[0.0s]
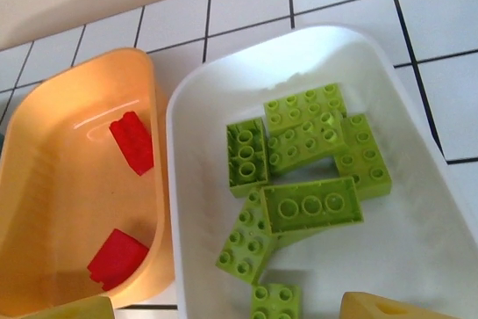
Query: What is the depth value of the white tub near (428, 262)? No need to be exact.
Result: 22 centimetres
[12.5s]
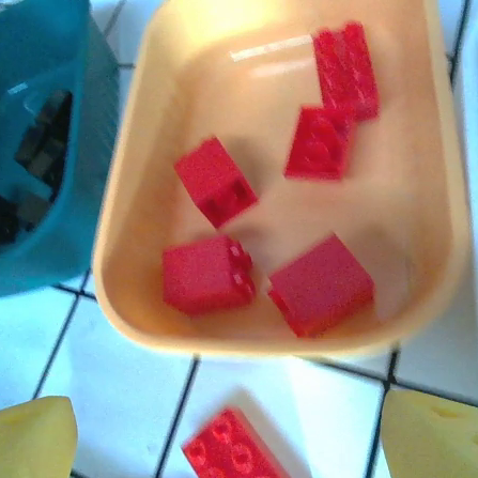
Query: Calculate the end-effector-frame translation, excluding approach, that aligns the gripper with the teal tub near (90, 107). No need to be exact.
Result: Left: 8 centimetres and up: 4 centimetres
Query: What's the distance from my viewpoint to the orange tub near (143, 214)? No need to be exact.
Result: 25 centimetres
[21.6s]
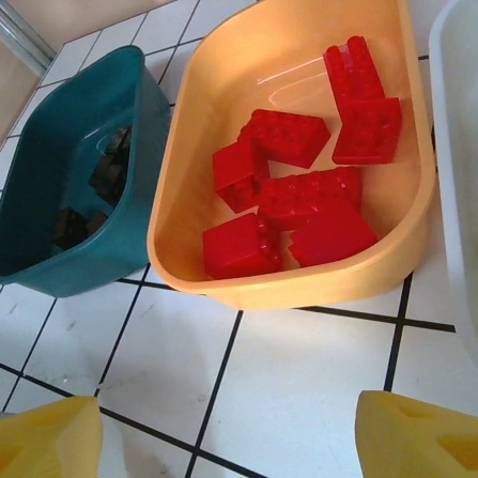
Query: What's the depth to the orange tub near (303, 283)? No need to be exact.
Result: 20 centimetres
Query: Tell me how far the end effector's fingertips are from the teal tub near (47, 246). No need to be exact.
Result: 37 centimetres
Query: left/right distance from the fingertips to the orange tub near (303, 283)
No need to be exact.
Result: Right: 4 centimetres
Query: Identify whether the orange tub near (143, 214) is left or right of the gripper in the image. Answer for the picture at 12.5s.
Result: Left
